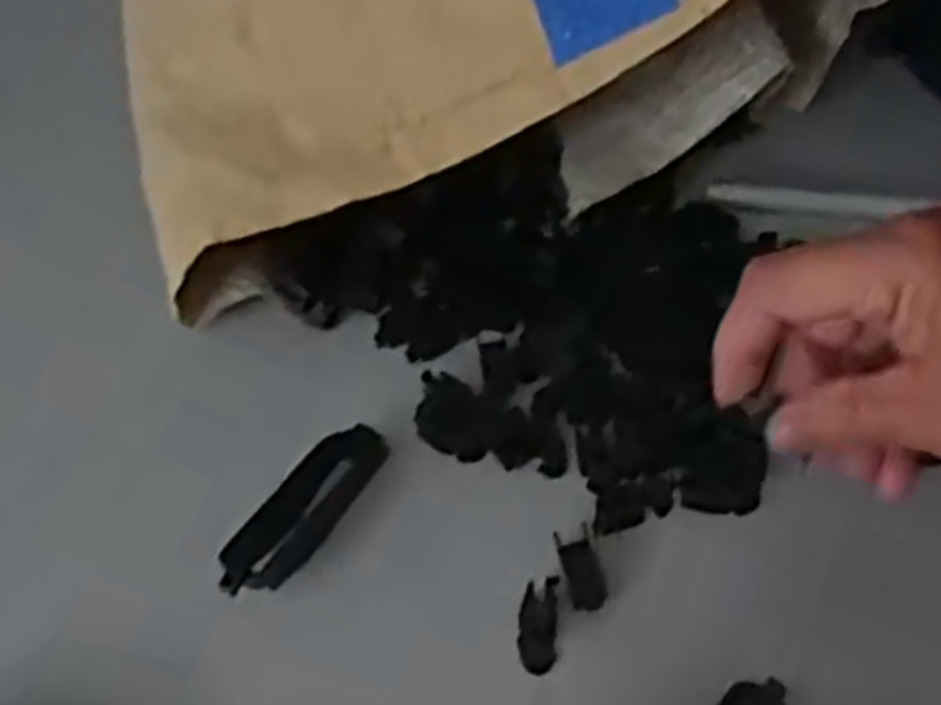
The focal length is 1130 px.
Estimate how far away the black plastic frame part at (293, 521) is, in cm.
37.8
